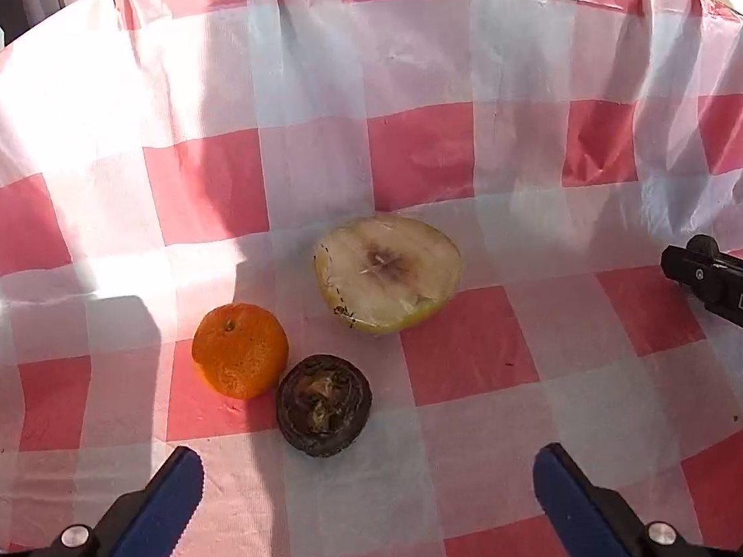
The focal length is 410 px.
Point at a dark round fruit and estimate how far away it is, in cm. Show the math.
Pixel: (322, 398)
Opposite edges: (290, 444), (353, 365)
Span in the image = √((353 − 290)² + (444 − 365)²) = 101 px
Real span ≈ 3.9 cm
Depth = focal length × real span ÷ span in the image = 410 × 3.9 ÷ 101 = 15.8 cm
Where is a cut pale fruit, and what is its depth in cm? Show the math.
Pixel: (387, 270)
Opposite edges: (320, 289), (459, 254)
Span in the image = √((459 − 320)² + (289 − 254)²) = 143 px
Real span ≈ 6.3 cm
Depth = focal length × real span ÷ span in the image = 410 × 6.3 ÷ 143 = 18.1 cm
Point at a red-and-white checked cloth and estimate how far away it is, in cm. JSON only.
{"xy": [153, 160], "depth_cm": 15.1}
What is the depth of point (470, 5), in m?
0.130
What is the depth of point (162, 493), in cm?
8.3
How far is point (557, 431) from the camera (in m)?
0.154
